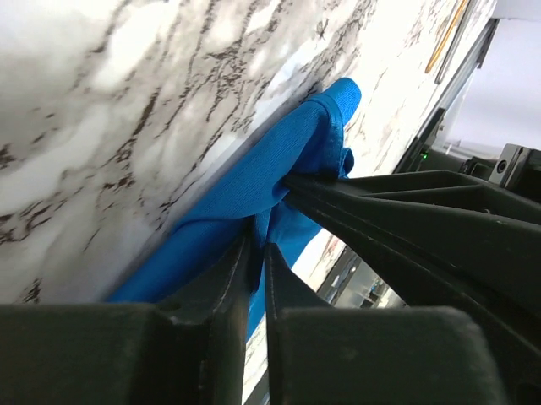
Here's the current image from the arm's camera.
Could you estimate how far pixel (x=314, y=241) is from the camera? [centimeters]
26.2 centimeters
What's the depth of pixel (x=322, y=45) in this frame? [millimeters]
140 millimeters
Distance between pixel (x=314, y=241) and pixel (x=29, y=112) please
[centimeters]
21.9 centimeters
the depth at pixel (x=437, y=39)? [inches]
11.8 inches
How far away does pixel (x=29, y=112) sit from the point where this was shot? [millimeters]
63 millimeters
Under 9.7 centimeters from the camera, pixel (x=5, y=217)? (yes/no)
yes
